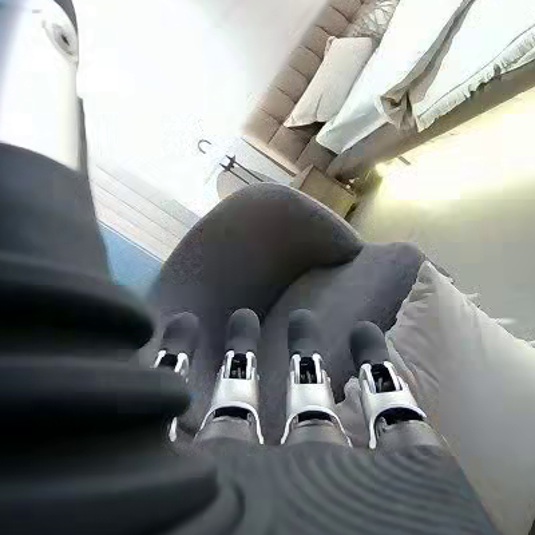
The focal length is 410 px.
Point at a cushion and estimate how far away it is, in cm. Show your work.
Location: (347, 55)
Edge pixels: (309, 124), (355, 38)
Size in the image = √((355 - 309)² + (124 - 38)²) = 98 px
Actual size ≈ 64.4 cm
Depth = focal length × actual size / size in the image = 410 × 64.4 / 98 = 269.4 cm
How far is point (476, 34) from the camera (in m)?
1.398
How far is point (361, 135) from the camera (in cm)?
239.0
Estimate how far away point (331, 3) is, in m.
2.993
